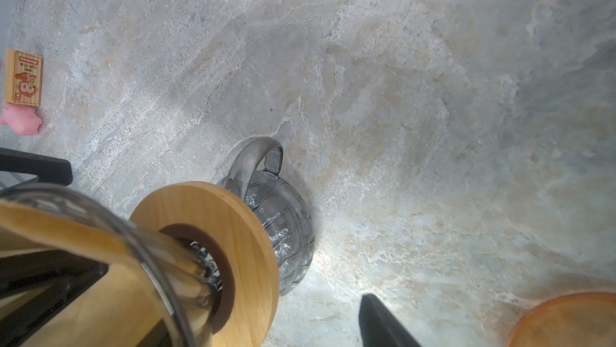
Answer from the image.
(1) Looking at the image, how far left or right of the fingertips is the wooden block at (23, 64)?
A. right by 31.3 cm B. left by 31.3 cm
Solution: B
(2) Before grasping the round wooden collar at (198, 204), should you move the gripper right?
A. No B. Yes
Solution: A
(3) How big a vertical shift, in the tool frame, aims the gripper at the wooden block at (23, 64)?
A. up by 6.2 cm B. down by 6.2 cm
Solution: A
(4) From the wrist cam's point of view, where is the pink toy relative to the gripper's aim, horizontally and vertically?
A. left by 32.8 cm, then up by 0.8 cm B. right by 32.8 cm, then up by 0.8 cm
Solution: A
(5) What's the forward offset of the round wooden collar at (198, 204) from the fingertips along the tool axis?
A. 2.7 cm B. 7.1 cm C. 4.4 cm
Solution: C
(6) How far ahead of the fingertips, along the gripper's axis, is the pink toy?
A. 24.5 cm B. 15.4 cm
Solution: A
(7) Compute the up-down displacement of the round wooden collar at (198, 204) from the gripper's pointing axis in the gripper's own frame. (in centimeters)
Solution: Up by 1.5 cm
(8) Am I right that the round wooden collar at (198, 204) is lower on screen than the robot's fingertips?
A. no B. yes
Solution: A
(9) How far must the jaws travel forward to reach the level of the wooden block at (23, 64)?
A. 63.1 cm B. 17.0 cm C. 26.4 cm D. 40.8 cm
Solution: C
